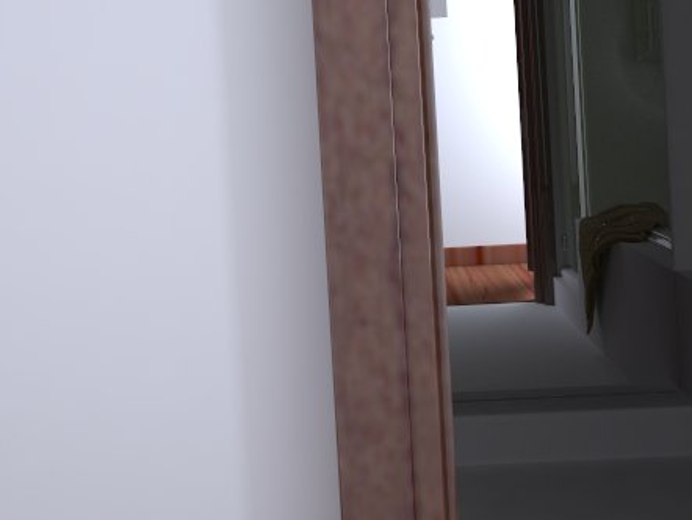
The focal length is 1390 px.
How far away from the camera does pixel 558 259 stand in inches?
148

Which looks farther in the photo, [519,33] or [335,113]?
[519,33]

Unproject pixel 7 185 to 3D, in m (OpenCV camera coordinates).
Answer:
(-0.28, -0.06, 1.12)

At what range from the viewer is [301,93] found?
111 cm

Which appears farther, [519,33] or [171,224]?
[519,33]

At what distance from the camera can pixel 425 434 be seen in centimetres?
109

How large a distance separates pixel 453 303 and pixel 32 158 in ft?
8.92

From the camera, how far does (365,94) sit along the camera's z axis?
1055 millimetres

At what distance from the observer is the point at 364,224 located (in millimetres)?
1067

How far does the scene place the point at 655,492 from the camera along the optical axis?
3.34 metres

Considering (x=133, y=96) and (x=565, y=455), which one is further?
(x=565, y=455)

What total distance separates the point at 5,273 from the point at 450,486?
1.30ft

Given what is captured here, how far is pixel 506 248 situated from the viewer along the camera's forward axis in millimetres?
3756

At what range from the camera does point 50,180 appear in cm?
112

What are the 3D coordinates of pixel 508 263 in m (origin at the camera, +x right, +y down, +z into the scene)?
(0.43, 0.01, 3.76)

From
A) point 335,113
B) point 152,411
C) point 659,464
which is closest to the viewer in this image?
point 335,113

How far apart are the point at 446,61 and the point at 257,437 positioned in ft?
8.77

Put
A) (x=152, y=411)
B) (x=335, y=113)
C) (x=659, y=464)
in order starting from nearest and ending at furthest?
(x=335, y=113) → (x=152, y=411) → (x=659, y=464)

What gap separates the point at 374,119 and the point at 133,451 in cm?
34

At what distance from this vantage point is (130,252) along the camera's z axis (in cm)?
112

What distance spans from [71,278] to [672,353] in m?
2.88

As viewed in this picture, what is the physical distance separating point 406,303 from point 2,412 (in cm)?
35

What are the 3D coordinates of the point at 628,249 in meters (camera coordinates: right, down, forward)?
(0.75, -0.03, 3.75)
